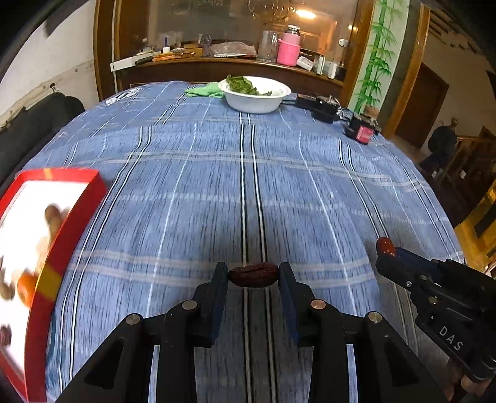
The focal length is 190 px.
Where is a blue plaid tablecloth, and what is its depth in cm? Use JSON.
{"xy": [248, 174], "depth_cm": 21.4}
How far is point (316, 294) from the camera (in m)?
0.13
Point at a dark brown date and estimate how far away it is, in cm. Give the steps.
Pixel: (253, 275)
Endpoints: (251, 264), (255, 288)
Span in pixels = sqrt((255 - 251)^2 + (288 - 264)^2) = 24 px
Physical span ≈ 1.5 cm
Distance from the camera = focal length * physical span / span in pixels = 190 * 1.5 / 24 = 11.9 cm
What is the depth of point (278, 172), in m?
0.22
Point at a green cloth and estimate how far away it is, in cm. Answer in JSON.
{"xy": [205, 90], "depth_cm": 39.6}
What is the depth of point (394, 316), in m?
0.12
